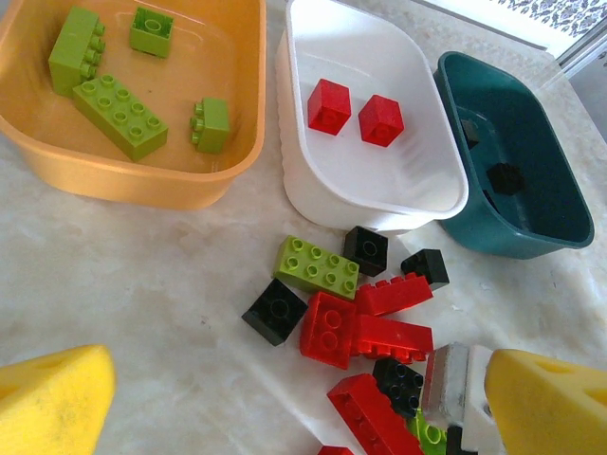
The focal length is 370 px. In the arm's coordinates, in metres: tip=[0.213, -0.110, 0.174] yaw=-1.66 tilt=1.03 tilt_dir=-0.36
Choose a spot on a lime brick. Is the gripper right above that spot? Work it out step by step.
Lime brick: pixel (74, 59)
Where the gripper would land: (188, 409)
Offset right in the picture ≈ -0.120 m
Offset up in the picture ≈ 0.219 m
Picture right, in the arm's axes = (cos(yaw), sin(yaw)) = (cos(-1.66), sin(-1.66)) = (-0.089, -0.996)
Picture up, in the arm's axes = (-sin(yaw), cos(yaw)) = (0.996, -0.089)
Move = offset right · picture right + offset up · picture up = -0.120 · (-0.089, -0.996) + 0.219 · (0.996, -0.089) = (0.229, 0.100) m
Target = tip + move = (0.213, -0.110) + (0.229, 0.100) = (0.442, -0.010) m
Length of the move = √(0.229² + 0.100²) = 0.250 m
Lined up (within 0.02 m)? 0.250 ≥ 0.02, so no
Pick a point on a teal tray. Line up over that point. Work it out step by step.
Teal tray: pixel (536, 222)
Where the gripper would land: (188, 409)
Offset right in the picture ≈ 0.365 m
Offset up in the picture ≈ 0.210 m
Picture right, in the arm's axes = (cos(yaw), sin(yaw)) = (cos(-1.66), sin(-1.66)) = (-0.089, -0.996)
Picture up, in the arm's axes = (-sin(yaw), cos(yaw)) = (0.996, -0.089)
Move = offset right · picture right + offset up · picture up = 0.365 · (-0.089, -0.996) + 0.210 · (0.996, -0.089) = (0.177, -0.382) m
Target = tip + move = (0.213, -0.110) + (0.177, -0.382) = (0.390, -0.492) m
Length of the move = √(0.177² + (-0.382)²) = 0.421 m
Lined up before moving (within 0.02 m)? 0.421 ≥ 0.02, so no
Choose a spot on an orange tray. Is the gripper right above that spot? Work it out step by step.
Orange tray: pixel (215, 61)
Where the gripper would land: (188, 409)
Offset right in the picture ≈ -0.022 m (measured in the arm's xy plane; from this camera angle, the point appears right of the landing spot)
Offset up in the picture ≈ 0.303 m
Picture right, in the arm's axes = (cos(yaw), sin(yaw)) = (cos(-1.66), sin(-1.66)) = (-0.089, -0.996)
Picture up, in the arm's axes = (-sin(yaw), cos(yaw)) = (0.996, -0.089)
Move = offset right · picture right + offset up · picture up = -0.022 · (-0.089, -0.996) + 0.303 · (0.996, -0.089) = (0.304, -0.005) m
Target = tip + move = (0.213, -0.110) + (0.304, -0.005) = (0.517, -0.115) m
Length of the move = √(0.304² + (-0.005)²) = 0.304 m
Lined up (within 0.02 m)? 0.304 ≥ 0.02, so no
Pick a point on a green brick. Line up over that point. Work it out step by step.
Green brick: pixel (104, 100)
Where the gripper would land: (188, 409)
Offset right in the picture ≈ -0.094 m
Offset up in the picture ≈ 0.197 m
Picture right, in the arm's axes = (cos(yaw), sin(yaw)) = (cos(-1.66), sin(-1.66)) = (-0.089, -0.996)
Picture up, in the arm's axes = (-sin(yaw), cos(yaw)) = (0.996, -0.089)
Move = offset right · picture right + offset up · picture up = -0.094 · (-0.089, -0.996) + 0.197 · (0.996, -0.089) = (0.205, 0.076) m
Target = tip + move = (0.213, -0.110) + (0.205, 0.076) = (0.418, -0.034) m
Length of the move = √(0.205² + 0.076²) = 0.219 m
Lined up before moving (within 0.02 m)? 0.219 ≥ 0.02, so no
